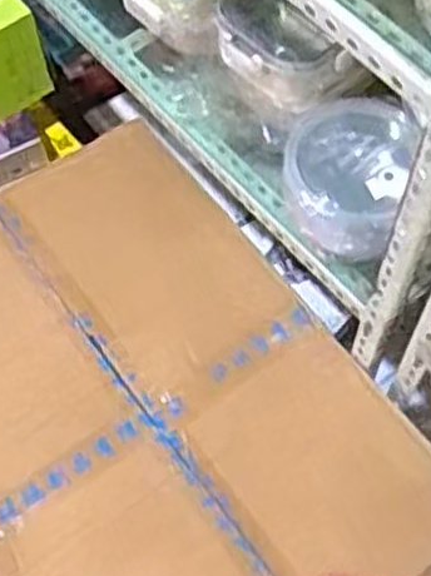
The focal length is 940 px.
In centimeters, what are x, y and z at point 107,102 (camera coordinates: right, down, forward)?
(-18.3, -31.4, 157.6)

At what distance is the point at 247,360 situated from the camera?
43.68 inches

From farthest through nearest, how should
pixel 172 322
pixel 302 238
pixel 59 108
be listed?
pixel 59 108 → pixel 172 322 → pixel 302 238

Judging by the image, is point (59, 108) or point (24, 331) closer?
point (24, 331)

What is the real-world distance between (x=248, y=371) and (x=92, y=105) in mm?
665

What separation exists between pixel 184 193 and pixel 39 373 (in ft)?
0.921

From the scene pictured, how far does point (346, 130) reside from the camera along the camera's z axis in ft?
3.279

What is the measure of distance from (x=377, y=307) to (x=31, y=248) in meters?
0.427

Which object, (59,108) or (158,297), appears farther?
(59,108)

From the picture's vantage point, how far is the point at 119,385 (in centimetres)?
108.8

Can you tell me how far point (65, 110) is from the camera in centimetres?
156.6

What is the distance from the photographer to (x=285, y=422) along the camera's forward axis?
1067 millimetres

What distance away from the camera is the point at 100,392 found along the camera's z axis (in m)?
1.085

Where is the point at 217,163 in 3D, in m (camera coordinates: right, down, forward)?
(0.002, -0.149, 1.119)

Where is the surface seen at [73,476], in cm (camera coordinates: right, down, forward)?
(-15.2, 20.0, 104.2)

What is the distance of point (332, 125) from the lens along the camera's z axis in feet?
3.301

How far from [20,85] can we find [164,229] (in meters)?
0.305

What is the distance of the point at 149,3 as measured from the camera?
3.603 feet

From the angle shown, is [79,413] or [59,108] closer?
[79,413]

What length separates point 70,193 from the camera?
1173 millimetres

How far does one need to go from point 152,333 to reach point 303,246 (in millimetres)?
217

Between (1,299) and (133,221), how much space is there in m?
0.182

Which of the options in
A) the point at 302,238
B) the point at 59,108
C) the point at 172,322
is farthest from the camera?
the point at 59,108
